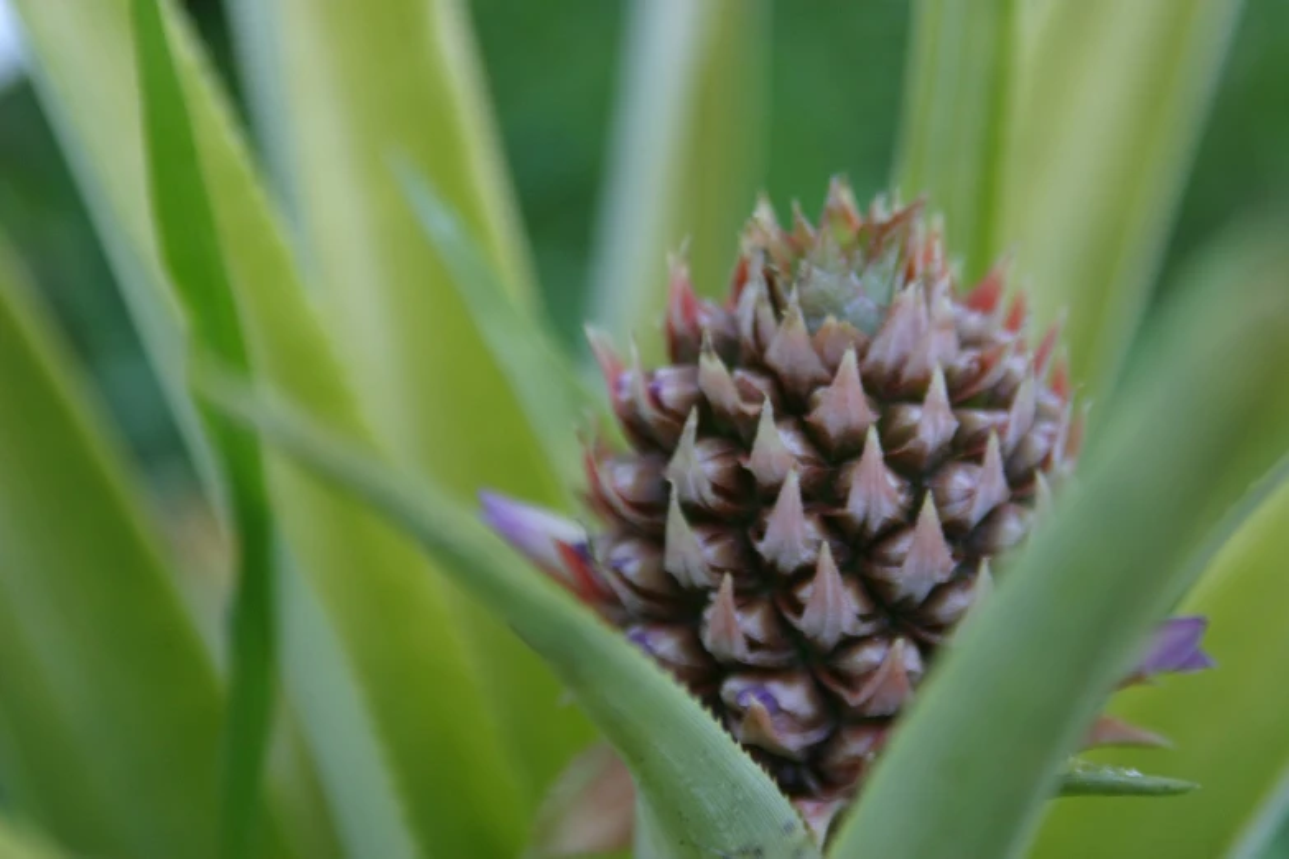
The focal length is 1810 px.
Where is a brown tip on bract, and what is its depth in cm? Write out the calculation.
Position in the image: (874, 489)
Opposite edges: (873, 427), (874, 533)
Size in pixels = √((874 − 873)² + (533 − 427)²) = 106 px
True size ≈ 1.6 cm
Depth = focal length × true size / size in pixels = 1810 × 1.6 / 106 = 27.3 cm
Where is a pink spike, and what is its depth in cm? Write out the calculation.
Position in the image: (537, 535)
Opposite edges: (479, 496), (583, 565)
Size in pixels = √((583 − 479)² + (565 − 496)²) = 125 px
True size ≈ 2.1 cm
Depth = focal length × true size / size in pixels = 1810 × 2.1 / 125 = 30.4 cm
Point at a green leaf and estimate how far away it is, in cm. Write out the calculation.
Position in the image: (507, 331)
Opposite edges: (402, 163), (577, 473)
Size in pixels = √((577 − 402)² + (473 − 163)²) = 356 px
True size ≈ 6.4 cm
Depth = focal length × true size / size in pixels = 1810 × 6.4 / 356 = 32.5 cm
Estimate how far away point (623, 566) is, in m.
0.282
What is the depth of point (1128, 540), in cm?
19.3
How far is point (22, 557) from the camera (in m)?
0.341
